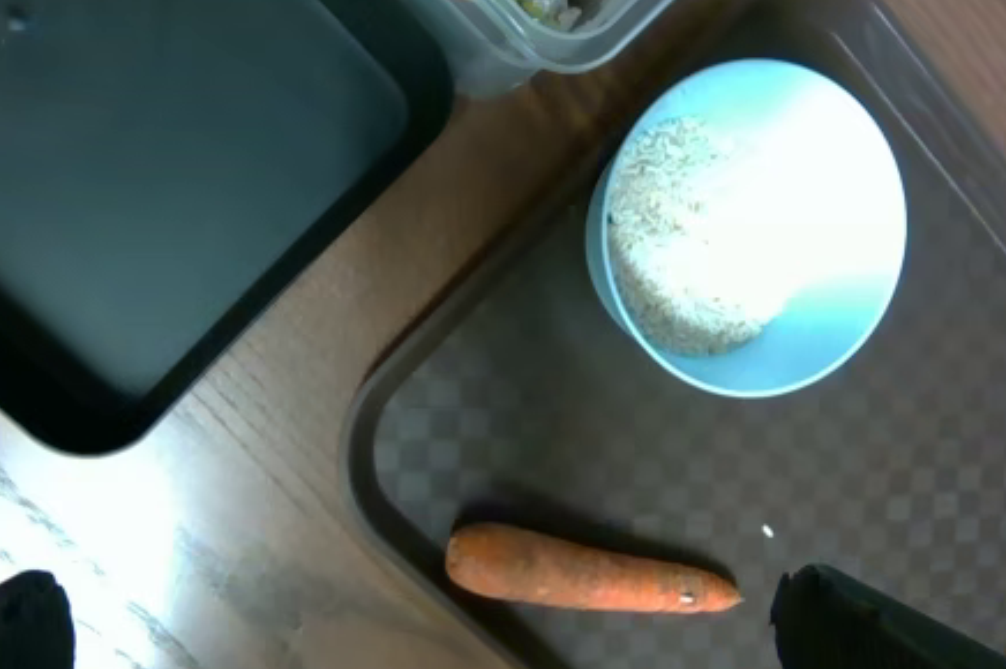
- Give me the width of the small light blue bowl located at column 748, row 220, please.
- 0.118m
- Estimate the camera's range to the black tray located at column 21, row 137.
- 0.266m
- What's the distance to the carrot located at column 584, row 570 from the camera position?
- 0.290m
